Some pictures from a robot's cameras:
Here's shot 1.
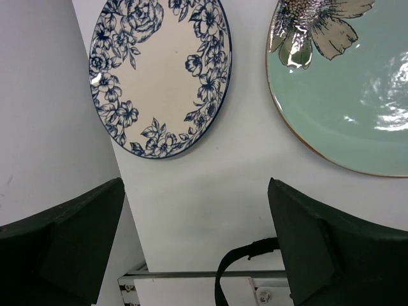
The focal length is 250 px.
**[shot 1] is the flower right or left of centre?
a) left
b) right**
b)

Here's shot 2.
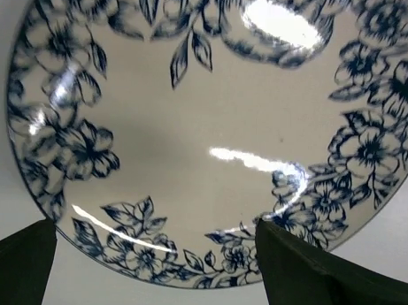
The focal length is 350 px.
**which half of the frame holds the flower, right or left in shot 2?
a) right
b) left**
a)

